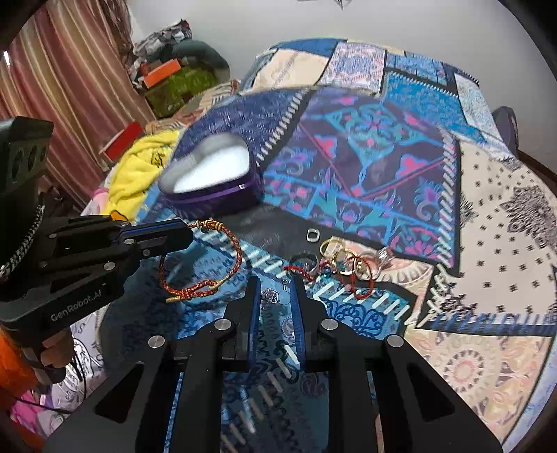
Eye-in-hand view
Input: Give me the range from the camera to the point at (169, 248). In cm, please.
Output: 13.9 cm.
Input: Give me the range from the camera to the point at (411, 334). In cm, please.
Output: 10.7 cm.
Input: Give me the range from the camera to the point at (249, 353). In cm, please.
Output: 6.7 cm.
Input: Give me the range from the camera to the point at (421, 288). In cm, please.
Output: 12.2 cm.
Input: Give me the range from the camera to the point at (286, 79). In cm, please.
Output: 48.3 cm.
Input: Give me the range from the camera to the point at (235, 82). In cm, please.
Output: 85.9 cm.
